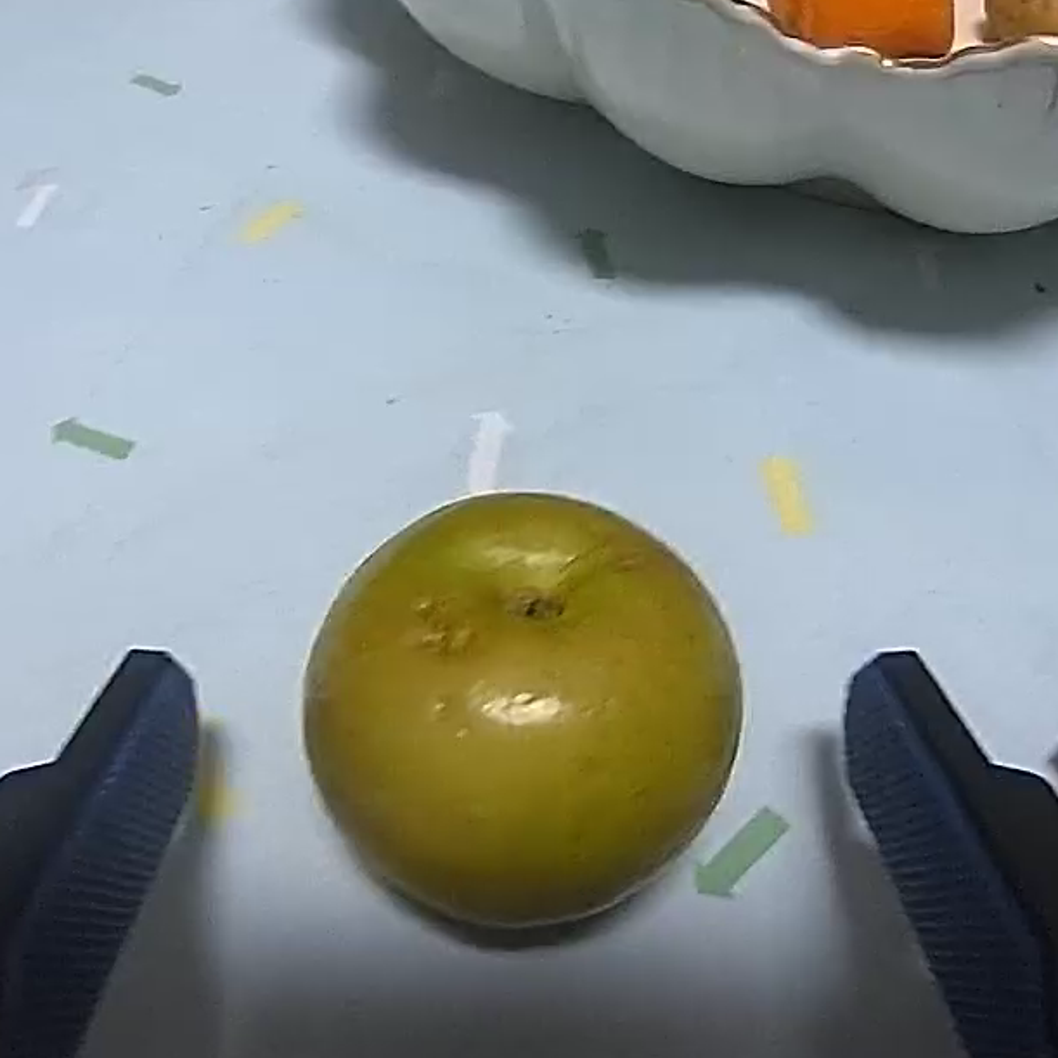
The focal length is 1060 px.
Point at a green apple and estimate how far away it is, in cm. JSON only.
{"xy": [522, 707], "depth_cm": 9.4}
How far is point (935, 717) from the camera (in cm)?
9.6
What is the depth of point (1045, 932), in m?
0.065
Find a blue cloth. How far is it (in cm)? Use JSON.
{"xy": [222, 317], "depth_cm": 18.5}
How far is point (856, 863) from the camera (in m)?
0.121
